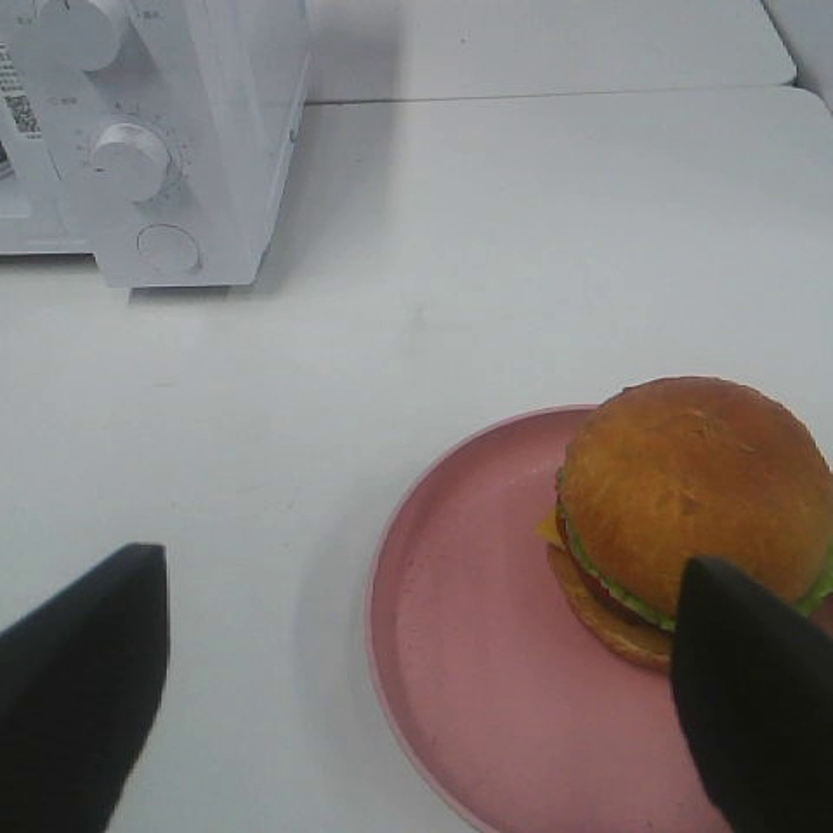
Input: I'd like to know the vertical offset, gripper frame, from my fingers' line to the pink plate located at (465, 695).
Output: Should be 16.6cm down.
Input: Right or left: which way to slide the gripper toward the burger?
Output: Hmm, right.
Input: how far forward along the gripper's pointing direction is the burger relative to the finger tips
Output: Roughly 15.6cm ahead of the tips.
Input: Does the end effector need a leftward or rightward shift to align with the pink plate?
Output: Should be right.
